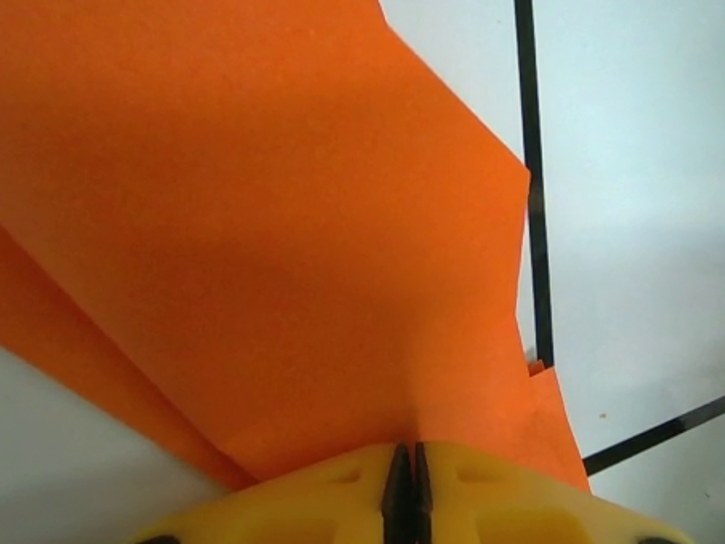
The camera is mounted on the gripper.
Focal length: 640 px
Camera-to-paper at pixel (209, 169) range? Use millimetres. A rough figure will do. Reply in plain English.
Estimated at 72 mm.
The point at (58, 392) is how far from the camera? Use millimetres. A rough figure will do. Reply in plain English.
Roughly 73 mm from the viewpoint.
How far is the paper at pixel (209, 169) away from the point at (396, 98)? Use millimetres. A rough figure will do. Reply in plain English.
~27 mm
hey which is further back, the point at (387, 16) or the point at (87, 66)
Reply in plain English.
The farther one is the point at (387, 16).
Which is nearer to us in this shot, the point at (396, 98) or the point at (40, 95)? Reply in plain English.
The closer one is the point at (40, 95).
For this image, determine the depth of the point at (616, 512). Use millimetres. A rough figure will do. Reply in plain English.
Approximately 69 mm.
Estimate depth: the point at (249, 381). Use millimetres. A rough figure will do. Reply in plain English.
Around 79 mm.
